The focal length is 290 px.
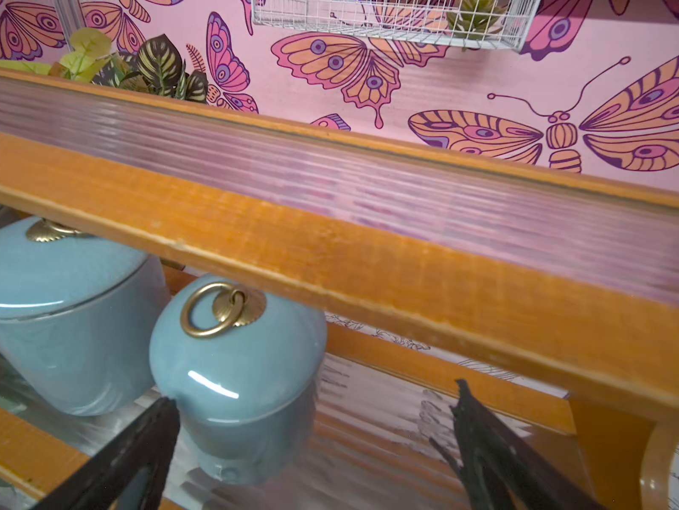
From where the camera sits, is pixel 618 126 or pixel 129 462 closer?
pixel 129 462

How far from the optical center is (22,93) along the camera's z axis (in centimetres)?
14.6

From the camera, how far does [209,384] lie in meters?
0.096

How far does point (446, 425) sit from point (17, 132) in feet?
0.909

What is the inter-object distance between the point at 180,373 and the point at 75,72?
0.389 metres

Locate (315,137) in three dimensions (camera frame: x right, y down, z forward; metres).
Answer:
(-0.012, -0.052, 0.135)

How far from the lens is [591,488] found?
0.179 metres

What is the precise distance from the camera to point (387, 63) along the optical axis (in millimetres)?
450

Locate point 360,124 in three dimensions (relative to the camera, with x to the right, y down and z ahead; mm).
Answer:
(34, -216, 508)

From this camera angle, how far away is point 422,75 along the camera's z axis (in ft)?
1.462

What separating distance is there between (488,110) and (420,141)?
0.101 m

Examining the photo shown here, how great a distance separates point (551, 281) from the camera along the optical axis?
0.078m

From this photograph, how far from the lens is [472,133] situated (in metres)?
0.463

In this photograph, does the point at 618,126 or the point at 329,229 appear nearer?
the point at 329,229

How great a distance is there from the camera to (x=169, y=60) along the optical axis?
1.215ft

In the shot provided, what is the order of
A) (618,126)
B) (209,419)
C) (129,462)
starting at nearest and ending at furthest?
(129,462) < (209,419) < (618,126)

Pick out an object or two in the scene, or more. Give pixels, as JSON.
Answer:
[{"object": "blue canister", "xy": [238, 375]}]

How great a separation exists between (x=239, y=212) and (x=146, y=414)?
62 millimetres
